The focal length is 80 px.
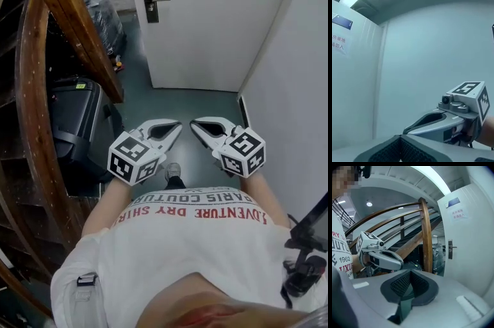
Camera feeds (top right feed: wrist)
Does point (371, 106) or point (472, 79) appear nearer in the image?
point (472, 79)

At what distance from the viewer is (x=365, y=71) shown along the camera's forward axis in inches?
36.98

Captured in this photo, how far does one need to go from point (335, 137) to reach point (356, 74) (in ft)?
2.477

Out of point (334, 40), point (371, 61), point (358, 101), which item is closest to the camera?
point (334, 40)

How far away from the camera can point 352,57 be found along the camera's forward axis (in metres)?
0.791

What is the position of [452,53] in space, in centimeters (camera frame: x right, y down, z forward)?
(37.1, -26.5, 78.5)

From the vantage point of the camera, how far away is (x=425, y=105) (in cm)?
79.8

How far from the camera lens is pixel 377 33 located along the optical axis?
3.543ft

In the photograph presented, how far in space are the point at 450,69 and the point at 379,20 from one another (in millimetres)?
1361

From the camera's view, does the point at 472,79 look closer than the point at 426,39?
Yes

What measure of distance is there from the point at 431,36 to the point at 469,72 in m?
0.520

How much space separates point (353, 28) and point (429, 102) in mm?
1164

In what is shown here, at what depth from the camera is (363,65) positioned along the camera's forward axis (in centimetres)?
91.8

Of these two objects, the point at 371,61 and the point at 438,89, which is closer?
the point at 438,89

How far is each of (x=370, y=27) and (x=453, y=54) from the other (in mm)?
1060

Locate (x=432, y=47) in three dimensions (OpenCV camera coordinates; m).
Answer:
(0.198, -0.346, 0.865)

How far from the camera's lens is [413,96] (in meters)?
0.860

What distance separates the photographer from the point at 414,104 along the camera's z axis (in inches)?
33.13

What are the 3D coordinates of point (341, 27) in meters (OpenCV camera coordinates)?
(-0.713, -0.605, 0.654)

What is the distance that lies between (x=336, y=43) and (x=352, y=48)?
0.186 metres

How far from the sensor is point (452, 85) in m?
0.742

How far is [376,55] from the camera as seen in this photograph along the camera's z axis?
1085 millimetres

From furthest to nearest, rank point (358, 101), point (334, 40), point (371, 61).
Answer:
point (371, 61)
point (358, 101)
point (334, 40)
